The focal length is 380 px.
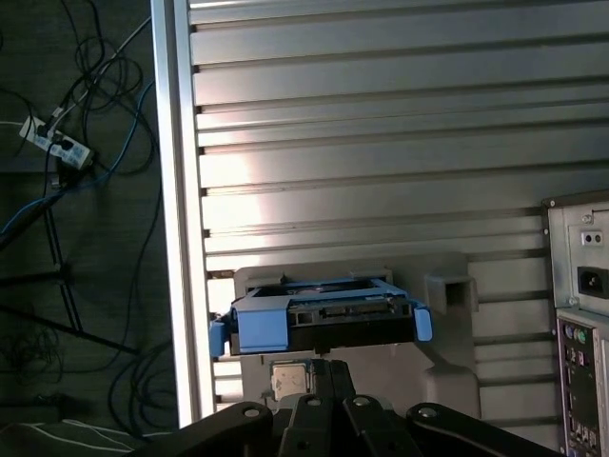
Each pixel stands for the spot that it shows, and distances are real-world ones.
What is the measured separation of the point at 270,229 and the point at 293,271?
0.04 m

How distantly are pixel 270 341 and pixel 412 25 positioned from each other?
1.066 feet

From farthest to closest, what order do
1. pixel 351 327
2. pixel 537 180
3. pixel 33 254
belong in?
pixel 33 254 → pixel 537 180 → pixel 351 327

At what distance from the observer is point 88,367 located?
1.21 metres

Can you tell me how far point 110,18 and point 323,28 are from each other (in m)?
1.16

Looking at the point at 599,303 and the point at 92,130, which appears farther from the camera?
the point at 92,130

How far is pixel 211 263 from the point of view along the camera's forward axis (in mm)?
361

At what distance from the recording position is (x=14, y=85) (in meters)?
1.20

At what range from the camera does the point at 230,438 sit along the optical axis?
95 millimetres

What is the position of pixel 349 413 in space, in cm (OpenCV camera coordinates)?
(1.2, 5.0, 10.3)

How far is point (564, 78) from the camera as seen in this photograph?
355mm

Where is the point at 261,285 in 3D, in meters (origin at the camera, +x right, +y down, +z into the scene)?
(-0.037, 0.044, 0.323)

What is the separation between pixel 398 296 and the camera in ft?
0.71

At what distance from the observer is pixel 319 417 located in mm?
99

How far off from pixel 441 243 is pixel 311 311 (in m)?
0.20

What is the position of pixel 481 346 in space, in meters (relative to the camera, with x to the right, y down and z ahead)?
(0.169, 0.107, 0.355)

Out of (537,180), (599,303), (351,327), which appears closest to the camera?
(351,327)

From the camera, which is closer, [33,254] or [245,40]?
[245,40]

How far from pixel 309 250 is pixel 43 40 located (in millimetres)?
1352

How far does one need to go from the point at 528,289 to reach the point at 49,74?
1.45 meters

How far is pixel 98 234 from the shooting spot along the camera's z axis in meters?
1.20

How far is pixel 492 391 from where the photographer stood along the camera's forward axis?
35.4cm

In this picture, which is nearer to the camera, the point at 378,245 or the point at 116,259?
the point at 378,245
